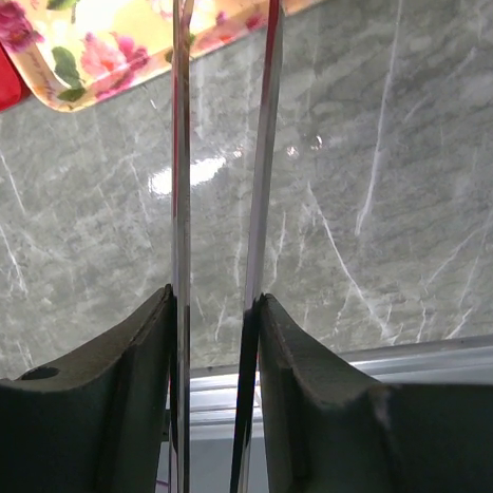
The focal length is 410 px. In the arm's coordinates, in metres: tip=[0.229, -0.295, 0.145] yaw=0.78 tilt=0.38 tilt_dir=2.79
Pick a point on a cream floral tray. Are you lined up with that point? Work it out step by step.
Cream floral tray: pixel (80, 48)
Spot straight below the gripper: (263, 171)
Error right in the image ≈ -0.111 m
Error up in the image ≈ 0.071 m
Image right, in the arm's axes = (cos(yaw), sin(yaw)) = (cos(0.78), sin(0.78)) = (0.711, 0.703)
Image up, in the arm's axes = (-sin(yaw), cos(yaw)) = (-0.703, 0.711)
Move = error right × image right + error up × image up = -0.111 × (0.711, 0.703) + 0.071 × (-0.703, 0.711) = (-0.129, -0.028) m
Goal = tip + move = (0.229, -0.295) + (-0.129, -0.028) = (0.100, -0.323) m
Length of the move = √((-0.129)² + (-0.028)²) = 0.132 m
Lined up (within 0.02 m)? 0.132 ≥ 0.02, so no
